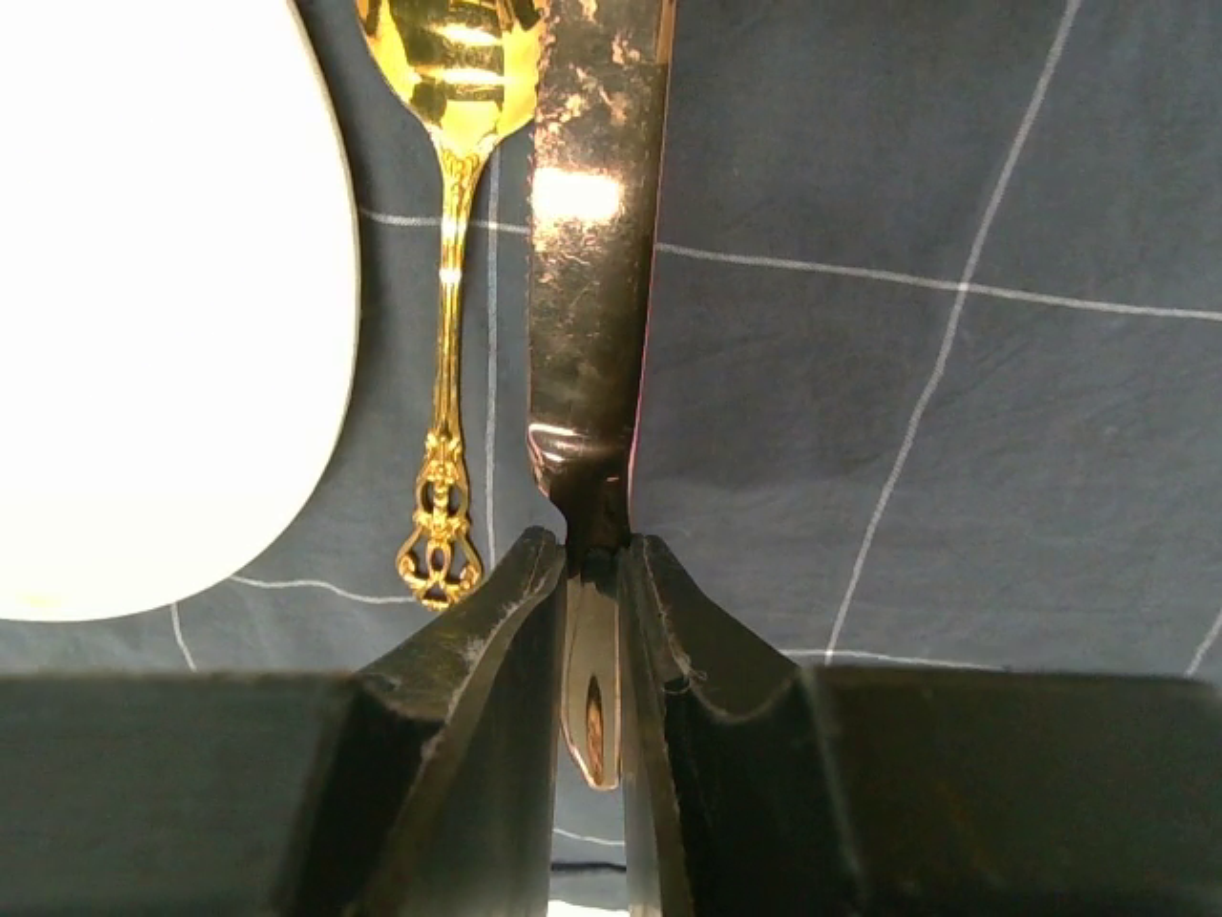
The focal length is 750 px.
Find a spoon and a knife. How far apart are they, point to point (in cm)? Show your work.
Spoon: pixel (455, 58), depth ~ 12.0 cm
Knife: pixel (600, 119), depth ~ 10.2 cm
Difference across the image ~ 3.0 cm
Depth difference = 12.0 - 10.2 = 1.8 cm
Distance = sqrt(difference across the image**2 + depth difference**2) = sqrt(3.0**2 + 1.8**2) = 3.5 cm
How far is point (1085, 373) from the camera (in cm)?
14.5
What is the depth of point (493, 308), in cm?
14.7
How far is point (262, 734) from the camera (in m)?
0.030
